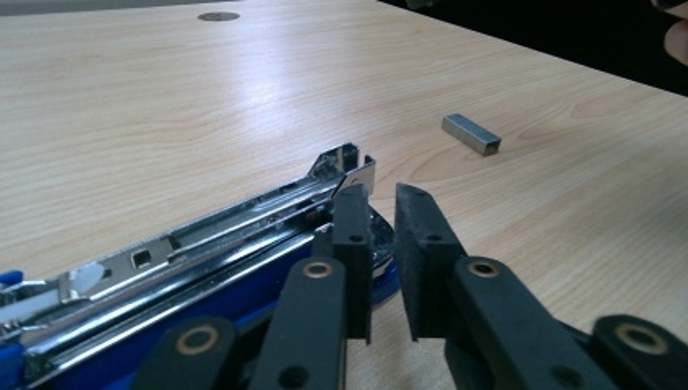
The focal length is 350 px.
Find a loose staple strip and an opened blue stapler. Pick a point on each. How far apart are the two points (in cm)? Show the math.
Loose staple strip: at (471, 135), depth ~ 20.0 cm
Opened blue stapler: at (202, 251), depth ~ 9.7 cm
Difference across the image ~ 12.2 cm
Depth difference = 20.0 - 9.7 = 10.3 cm
Straight-line distance = sqrt(difference across the image**2 + depth difference**2) = sqrt(12.2**2 + 10.3**2) = 16.0 cm
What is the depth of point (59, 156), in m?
0.182
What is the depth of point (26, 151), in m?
0.185
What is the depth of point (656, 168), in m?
0.192
